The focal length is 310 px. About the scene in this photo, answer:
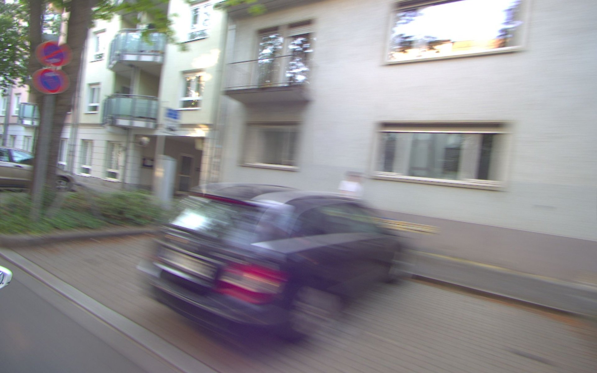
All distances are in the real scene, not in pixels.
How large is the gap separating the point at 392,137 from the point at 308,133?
5066 millimetres

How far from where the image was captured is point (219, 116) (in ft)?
38.9

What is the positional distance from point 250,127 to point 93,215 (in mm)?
6024

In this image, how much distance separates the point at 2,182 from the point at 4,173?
30 cm

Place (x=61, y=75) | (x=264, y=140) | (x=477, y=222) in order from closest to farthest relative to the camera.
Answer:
1. (x=61, y=75)
2. (x=477, y=222)
3. (x=264, y=140)

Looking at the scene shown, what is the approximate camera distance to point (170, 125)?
9.35 m

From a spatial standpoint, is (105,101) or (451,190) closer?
(451,190)

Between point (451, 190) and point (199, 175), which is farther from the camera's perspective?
point (199, 175)

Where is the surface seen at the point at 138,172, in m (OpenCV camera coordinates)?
(-7.96, -1.07, 15.10)

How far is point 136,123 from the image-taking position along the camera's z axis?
13.8m

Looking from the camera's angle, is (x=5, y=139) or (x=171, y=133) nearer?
(x=171, y=133)

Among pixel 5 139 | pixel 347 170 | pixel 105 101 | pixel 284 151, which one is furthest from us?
pixel 5 139

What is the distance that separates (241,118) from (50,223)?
22.8 ft

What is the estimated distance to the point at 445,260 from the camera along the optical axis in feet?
23.9

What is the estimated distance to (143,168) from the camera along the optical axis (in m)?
15.5

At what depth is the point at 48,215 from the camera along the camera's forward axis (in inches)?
221

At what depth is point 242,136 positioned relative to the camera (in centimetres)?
1116

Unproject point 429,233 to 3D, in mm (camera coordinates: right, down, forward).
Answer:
(2815, 815, 6652)

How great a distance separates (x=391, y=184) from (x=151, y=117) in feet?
35.9

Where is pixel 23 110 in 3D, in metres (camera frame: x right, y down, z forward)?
(-17.92, -5.25, 19.90)

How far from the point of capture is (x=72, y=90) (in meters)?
5.83

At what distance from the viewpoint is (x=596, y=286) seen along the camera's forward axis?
6.09 meters

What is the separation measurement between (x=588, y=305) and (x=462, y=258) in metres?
2.49
